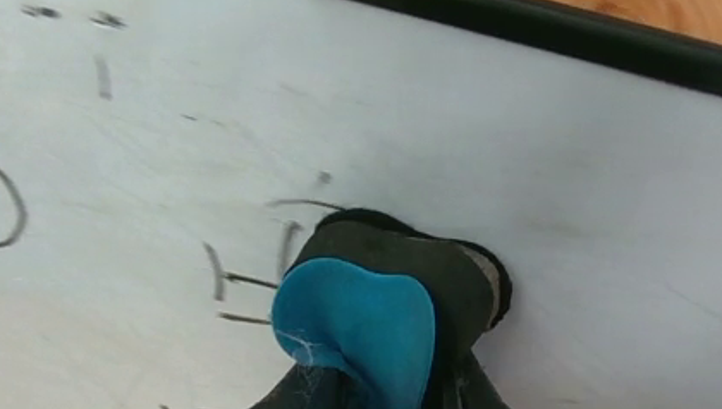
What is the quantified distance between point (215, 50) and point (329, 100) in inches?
0.79

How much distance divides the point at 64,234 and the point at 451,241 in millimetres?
85

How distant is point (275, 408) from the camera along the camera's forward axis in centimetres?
10.6

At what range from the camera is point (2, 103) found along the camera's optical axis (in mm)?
145

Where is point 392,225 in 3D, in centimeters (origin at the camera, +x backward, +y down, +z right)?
(-13.8, 0.4, 0.6)

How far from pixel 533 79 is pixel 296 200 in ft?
0.167

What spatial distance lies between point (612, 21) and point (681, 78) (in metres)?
0.013

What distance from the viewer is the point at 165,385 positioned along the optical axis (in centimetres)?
19.1

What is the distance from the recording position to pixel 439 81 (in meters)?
0.117

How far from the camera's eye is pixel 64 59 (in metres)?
0.135

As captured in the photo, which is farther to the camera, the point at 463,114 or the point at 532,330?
the point at 532,330

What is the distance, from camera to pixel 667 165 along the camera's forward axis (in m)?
0.114

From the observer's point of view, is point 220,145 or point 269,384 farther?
point 269,384

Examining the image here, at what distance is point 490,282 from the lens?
129mm

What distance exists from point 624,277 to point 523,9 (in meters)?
0.053

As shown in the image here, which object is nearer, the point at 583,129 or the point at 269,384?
the point at 583,129

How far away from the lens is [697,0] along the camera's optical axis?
310mm

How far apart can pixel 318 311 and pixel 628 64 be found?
0.061 meters

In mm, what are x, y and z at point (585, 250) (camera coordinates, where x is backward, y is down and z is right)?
(-128, 8, 40)

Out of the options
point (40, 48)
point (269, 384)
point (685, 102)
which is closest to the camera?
point (685, 102)

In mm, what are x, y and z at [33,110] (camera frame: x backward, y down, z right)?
(-145, -17, -60)

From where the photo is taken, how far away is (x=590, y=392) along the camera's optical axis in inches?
5.91

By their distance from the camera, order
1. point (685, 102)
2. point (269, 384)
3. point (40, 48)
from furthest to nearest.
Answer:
point (269, 384), point (40, 48), point (685, 102)
